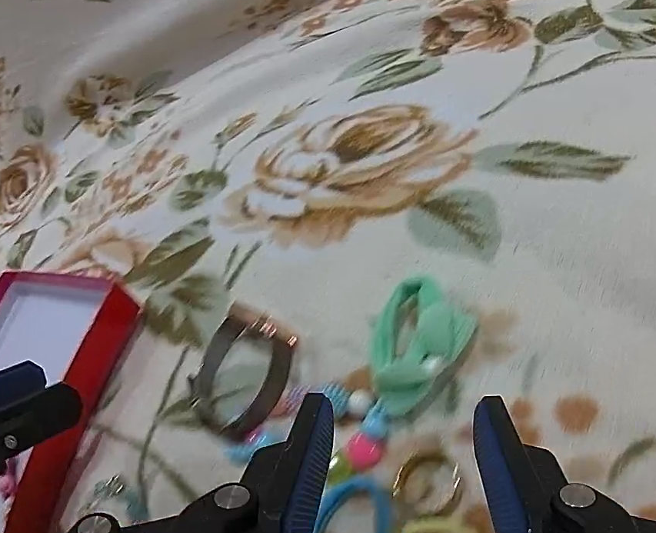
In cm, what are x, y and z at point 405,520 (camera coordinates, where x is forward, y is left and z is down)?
(14.0, -2.4, 8.4)

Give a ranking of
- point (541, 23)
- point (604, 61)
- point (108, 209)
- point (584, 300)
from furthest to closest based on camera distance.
point (108, 209), point (541, 23), point (604, 61), point (584, 300)

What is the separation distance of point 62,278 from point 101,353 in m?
0.094

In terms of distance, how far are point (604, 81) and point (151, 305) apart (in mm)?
309

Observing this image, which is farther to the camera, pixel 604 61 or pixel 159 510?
pixel 604 61

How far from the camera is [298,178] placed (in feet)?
0.932

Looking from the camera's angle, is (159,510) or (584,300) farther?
(159,510)

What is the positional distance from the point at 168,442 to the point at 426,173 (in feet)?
0.608

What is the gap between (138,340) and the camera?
0.276 m

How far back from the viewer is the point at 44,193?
1.758ft

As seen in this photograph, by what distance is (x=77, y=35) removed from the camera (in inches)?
18.60

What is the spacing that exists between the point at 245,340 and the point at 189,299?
64 mm

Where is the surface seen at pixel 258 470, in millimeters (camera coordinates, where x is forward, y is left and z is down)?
(87, 15, 40)

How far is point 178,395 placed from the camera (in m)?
0.229

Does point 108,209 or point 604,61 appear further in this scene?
point 108,209

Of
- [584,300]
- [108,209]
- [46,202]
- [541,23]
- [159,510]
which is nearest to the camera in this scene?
[584,300]

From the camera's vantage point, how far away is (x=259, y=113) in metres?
0.368

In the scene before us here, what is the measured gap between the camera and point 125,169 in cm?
44.6

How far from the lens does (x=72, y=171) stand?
1.703 ft

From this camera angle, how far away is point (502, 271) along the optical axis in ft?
0.589

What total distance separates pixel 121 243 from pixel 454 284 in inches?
11.21

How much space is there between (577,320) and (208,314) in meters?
0.187

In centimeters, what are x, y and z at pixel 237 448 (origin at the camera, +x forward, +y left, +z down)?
(19.0, 4.1, 7.7)
